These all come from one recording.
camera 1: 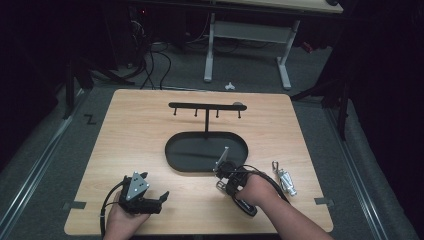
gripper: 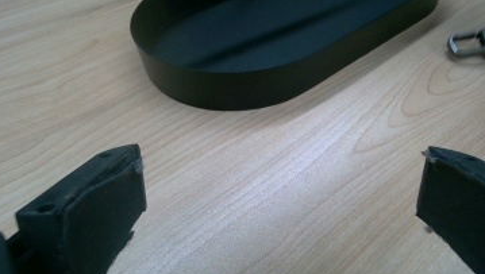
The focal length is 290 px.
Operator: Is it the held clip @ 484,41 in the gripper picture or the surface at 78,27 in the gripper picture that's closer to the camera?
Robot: The held clip @ 484,41 in the gripper picture
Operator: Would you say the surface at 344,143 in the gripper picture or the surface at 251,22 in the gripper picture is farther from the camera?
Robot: The surface at 251,22 in the gripper picture
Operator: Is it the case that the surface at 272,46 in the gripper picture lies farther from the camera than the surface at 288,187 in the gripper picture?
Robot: Yes
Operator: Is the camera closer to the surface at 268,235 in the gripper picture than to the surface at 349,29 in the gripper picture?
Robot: Yes
